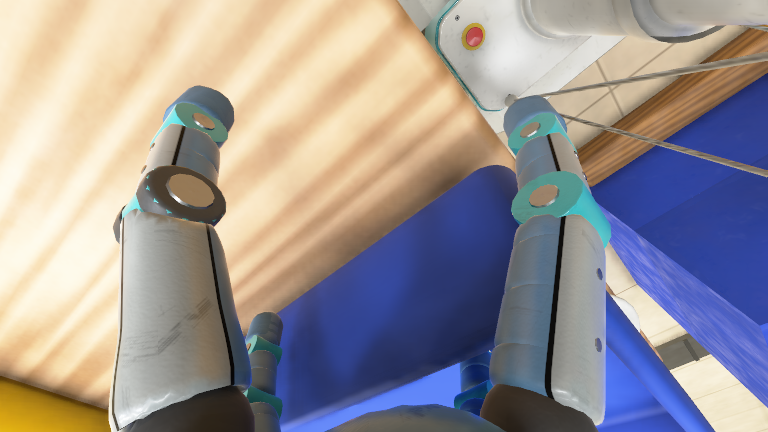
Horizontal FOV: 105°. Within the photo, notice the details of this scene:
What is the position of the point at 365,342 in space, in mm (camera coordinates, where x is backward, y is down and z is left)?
(-110, 47, 7)

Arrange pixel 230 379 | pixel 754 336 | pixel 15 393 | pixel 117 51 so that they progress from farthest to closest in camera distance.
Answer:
1. pixel 754 336
2. pixel 15 393
3. pixel 117 51
4. pixel 230 379

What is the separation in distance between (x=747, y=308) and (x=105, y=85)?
0.944 m

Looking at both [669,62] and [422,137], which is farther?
[669,62]

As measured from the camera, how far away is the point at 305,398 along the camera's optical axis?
0.379 ft

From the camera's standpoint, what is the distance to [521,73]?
0.630 m

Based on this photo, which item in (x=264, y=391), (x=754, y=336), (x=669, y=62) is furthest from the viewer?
(x=669, y=62)

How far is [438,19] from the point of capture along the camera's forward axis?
590 millimetres

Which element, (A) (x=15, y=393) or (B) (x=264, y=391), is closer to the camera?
(B) (x=264, y=391)

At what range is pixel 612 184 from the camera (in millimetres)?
915

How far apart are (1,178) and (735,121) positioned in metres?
1.312

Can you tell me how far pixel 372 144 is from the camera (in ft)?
0.546

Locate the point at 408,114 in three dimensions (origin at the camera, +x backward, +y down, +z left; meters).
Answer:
(-0.159, -0.054, -0.013)

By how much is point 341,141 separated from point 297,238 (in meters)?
0.074

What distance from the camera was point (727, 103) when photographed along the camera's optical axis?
0.820 m

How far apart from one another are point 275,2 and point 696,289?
3.238 feet

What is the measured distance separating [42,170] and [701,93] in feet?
4.242

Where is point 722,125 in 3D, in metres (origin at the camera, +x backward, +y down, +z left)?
(-0.793, -0.243, -0.907)

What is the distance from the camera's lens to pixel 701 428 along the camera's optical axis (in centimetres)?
10.3

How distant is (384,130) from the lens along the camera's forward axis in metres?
0.163

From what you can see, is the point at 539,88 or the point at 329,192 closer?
the point at 329,192

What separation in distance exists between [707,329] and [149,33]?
131.9cm

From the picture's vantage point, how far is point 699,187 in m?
0.738
